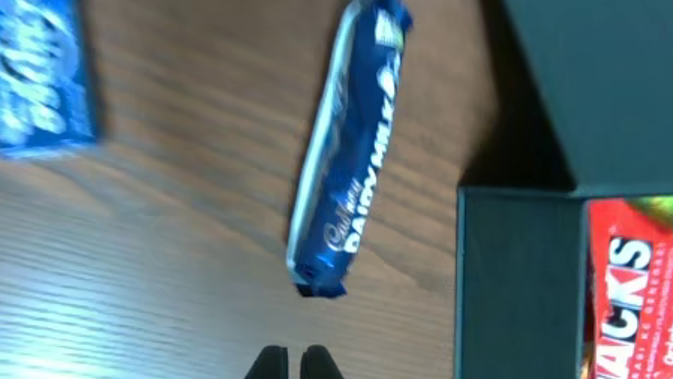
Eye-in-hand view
Operator: Determine whether the spot at pixel (170, 213) is located at a distance greater than 0.1 meters from the camera. Yes or no?
Robot: Yes
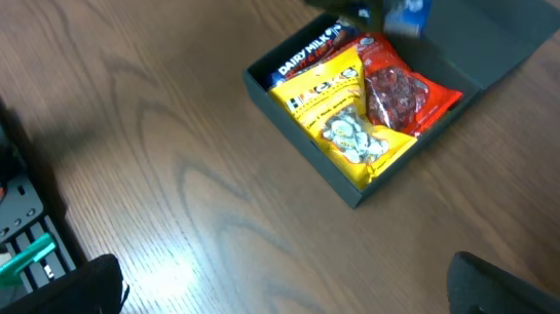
Operator: Determine whether the spot at pixel (519, 289) is located at a distance greater than 0.1 meters from the camera. Yes or no?
Robot: No
